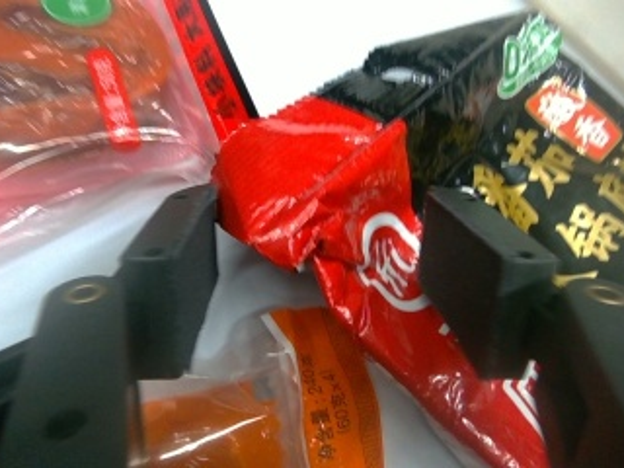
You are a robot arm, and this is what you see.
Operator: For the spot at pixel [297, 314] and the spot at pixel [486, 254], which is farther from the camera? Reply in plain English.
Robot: The spot at pixel [297, 314] is further.
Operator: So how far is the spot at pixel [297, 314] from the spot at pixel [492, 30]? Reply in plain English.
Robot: I get 11.5 cm.
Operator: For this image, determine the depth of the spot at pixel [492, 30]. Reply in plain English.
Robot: Estimated at 14.4 cm.
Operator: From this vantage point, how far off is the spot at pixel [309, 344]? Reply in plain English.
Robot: 10.5 cm.
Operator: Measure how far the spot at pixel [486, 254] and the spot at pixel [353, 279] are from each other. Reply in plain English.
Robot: I'd say 3.0 cm.
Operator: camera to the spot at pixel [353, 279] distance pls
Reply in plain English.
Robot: Looks like 9.7 cm.
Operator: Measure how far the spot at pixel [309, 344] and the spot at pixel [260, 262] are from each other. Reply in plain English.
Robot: Around 2.8 cm, point to point.
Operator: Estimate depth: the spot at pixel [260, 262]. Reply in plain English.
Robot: Approximately 12.0 cm.
